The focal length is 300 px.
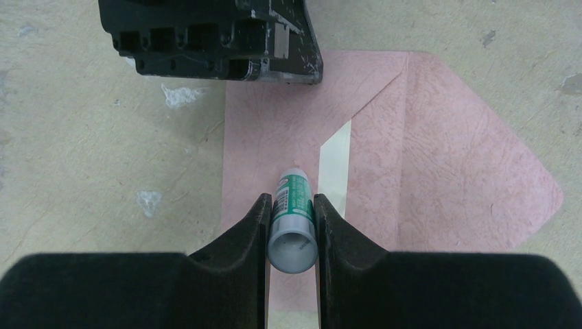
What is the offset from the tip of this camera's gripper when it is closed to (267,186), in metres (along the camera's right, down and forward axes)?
(-0.016, -0.015, 0.038)

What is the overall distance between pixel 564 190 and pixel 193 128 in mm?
233

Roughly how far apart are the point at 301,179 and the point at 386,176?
5.8 cm

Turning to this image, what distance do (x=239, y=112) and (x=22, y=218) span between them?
161 millimetres

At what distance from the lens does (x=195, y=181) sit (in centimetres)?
18.9

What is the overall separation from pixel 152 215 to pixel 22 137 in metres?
0.100

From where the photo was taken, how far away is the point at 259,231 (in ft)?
0.375

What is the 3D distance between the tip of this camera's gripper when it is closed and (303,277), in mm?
59

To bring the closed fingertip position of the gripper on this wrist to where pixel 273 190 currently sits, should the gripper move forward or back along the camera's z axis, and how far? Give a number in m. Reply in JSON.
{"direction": "forward", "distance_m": 0.038}

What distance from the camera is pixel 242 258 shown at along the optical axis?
0.274 feet

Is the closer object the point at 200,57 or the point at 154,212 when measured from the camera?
the point at 200,57

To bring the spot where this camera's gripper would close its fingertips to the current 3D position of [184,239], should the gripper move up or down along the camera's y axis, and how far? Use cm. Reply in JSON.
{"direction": "down", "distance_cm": 2.0}

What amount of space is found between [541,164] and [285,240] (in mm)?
172

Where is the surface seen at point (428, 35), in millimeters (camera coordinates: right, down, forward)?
(80, -81, 180)

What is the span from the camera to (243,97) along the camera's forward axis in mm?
185

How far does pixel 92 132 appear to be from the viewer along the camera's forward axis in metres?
0.190

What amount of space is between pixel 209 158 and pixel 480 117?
0.557ft

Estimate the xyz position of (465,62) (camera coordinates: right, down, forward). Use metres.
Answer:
(0.103, -0.065, 0.180)

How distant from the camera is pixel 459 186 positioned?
183 millimetres

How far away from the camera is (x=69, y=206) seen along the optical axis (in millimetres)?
193

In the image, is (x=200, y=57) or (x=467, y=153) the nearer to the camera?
(x=200, y=57)

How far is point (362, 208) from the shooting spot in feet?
0.610

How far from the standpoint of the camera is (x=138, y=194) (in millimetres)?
191

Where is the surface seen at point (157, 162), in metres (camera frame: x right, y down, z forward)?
(-0.089, -0.004, 0.189)
